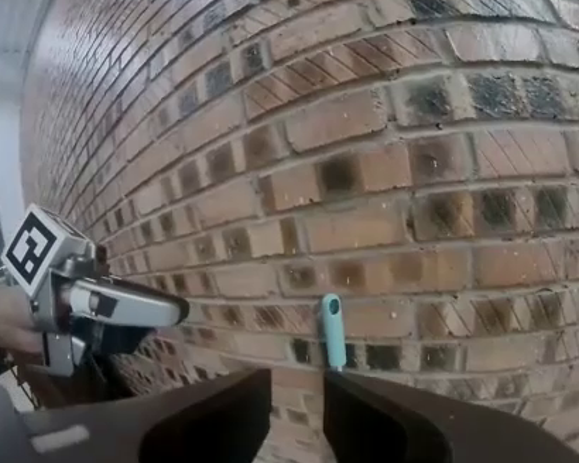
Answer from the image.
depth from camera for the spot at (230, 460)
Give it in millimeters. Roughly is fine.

About 52 mm.

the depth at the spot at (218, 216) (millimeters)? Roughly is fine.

Close to 319 mm.

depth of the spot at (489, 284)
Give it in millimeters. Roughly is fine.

It's roughly 177 mm from the lens.

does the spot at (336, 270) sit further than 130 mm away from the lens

Yes

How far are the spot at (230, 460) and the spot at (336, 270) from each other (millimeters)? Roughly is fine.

221 mm or so.

